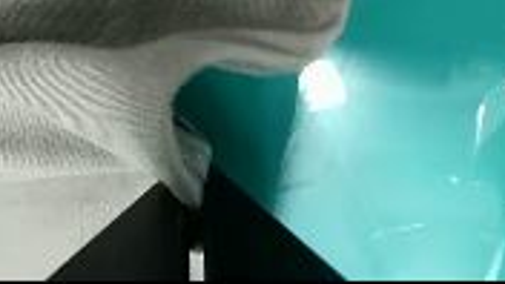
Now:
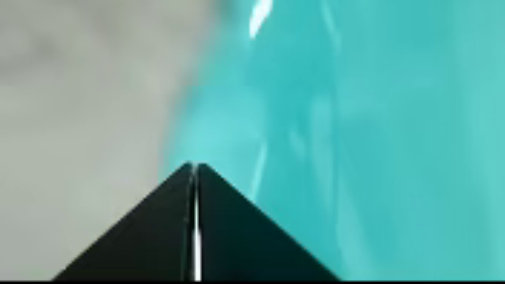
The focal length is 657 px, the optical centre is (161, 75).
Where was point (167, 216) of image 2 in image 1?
on the gripper
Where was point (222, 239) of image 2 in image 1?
on the gripper
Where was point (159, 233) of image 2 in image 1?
on the gripper
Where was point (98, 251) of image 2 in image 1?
on the gripper
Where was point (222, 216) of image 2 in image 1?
on the gripper
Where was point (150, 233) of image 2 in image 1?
on the gripper
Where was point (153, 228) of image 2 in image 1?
on the gripper
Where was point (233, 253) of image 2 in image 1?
on the gripper
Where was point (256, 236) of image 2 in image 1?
on the gripper
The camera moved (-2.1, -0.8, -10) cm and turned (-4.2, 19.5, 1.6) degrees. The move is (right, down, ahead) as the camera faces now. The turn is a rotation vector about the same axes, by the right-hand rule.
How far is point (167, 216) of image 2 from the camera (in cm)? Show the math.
Same point in image 1: it moves with the camera, so can't triangulate
Depth: about 13.1 cm
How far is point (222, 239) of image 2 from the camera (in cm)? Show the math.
Same point in image 1: it moves with the camera, so can't triangulate
Depth: about 12.1 cm
